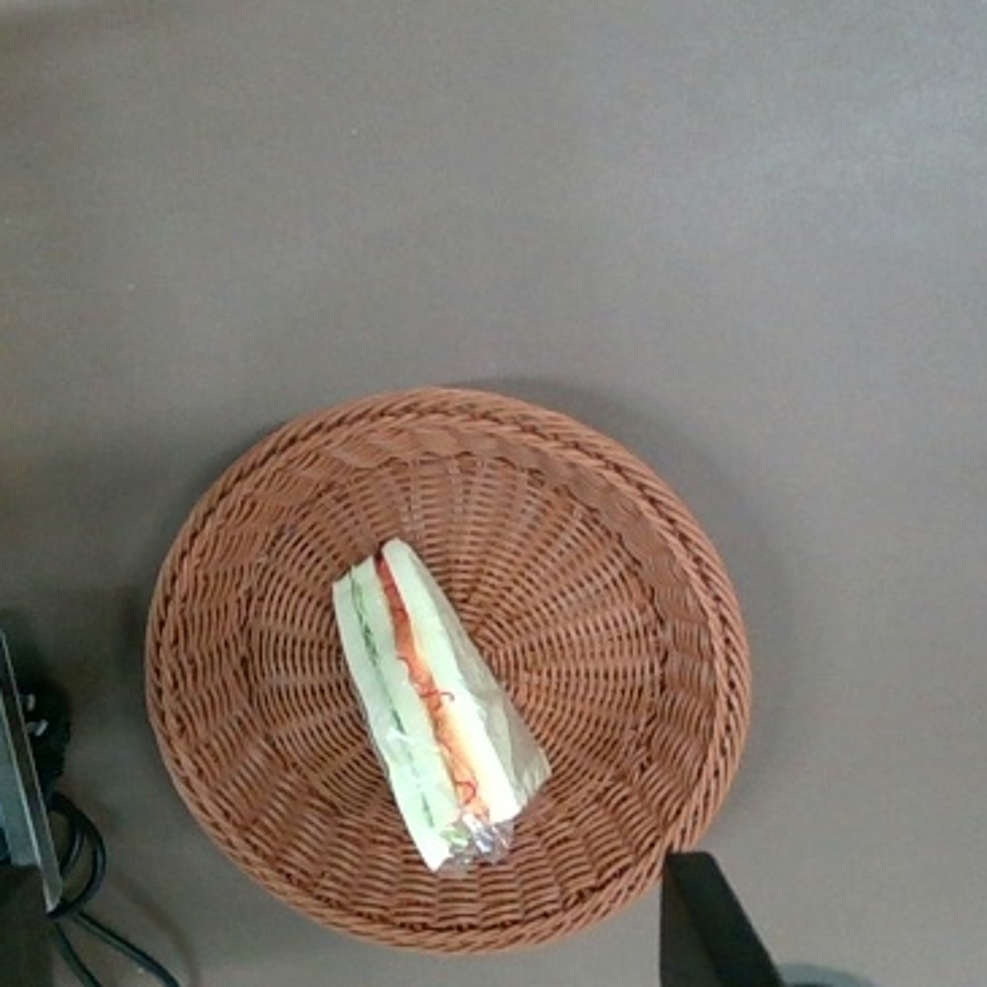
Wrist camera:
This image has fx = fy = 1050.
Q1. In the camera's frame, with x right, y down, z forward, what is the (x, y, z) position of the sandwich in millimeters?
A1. (-30, 79, 467)

